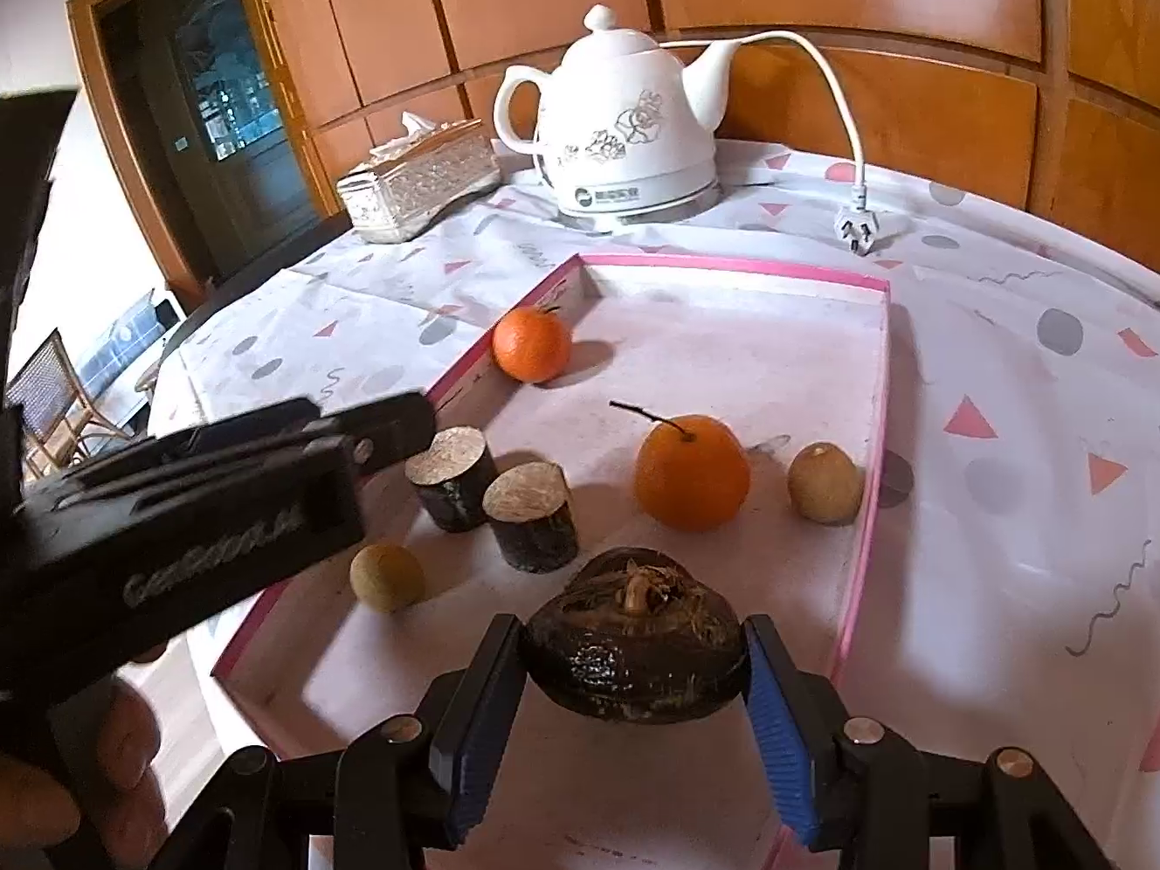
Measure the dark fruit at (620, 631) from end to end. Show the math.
Real size ~ 3.9 cm
Edges: (571, 580), (703, 716)
Size in the image = sqrt((703 - 571)**2 + (716 - 580)**2) = 190 px
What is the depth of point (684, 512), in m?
0.18
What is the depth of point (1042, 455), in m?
0.19
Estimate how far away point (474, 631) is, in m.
0.17
